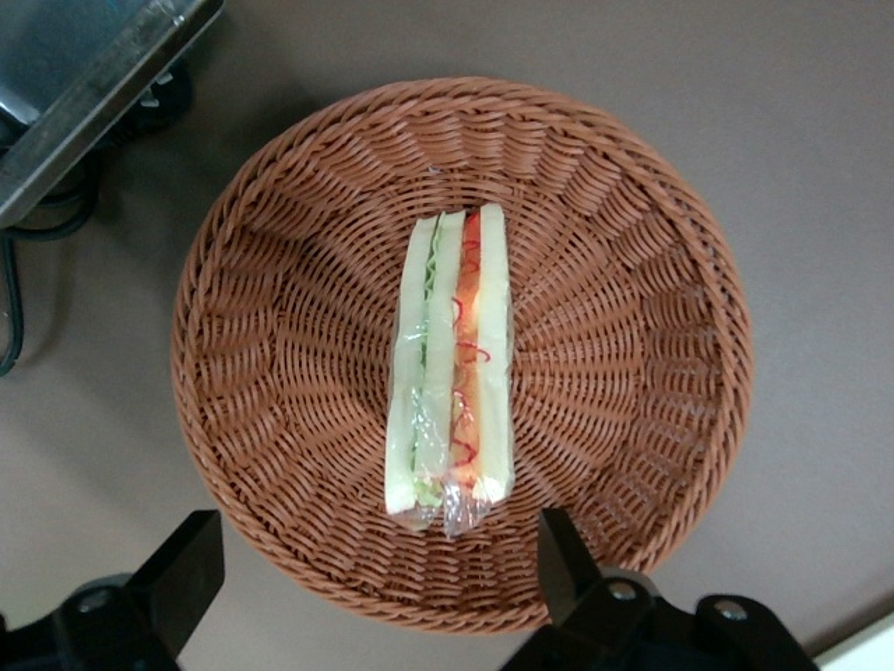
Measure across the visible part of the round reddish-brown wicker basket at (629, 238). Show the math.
Actual size ≈ 29.2 cm
Edge pixels: (204, 479), (715, 226)
Size in pixels = √((715 - 204)² + (479 - 226)²) = 570 px
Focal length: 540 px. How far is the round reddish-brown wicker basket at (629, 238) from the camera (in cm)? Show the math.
Depth = focal length · actual size / size in pixels = 540 · 29.2 / 570 = 27.7 cm
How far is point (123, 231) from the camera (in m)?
0.323
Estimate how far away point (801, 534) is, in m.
0.339
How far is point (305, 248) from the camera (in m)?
0.305
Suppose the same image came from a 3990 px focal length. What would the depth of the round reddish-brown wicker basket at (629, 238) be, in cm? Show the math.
Depth = focal length · actual size / size in pixels = 3990 · 29.2 / 570 = 204.4 cm
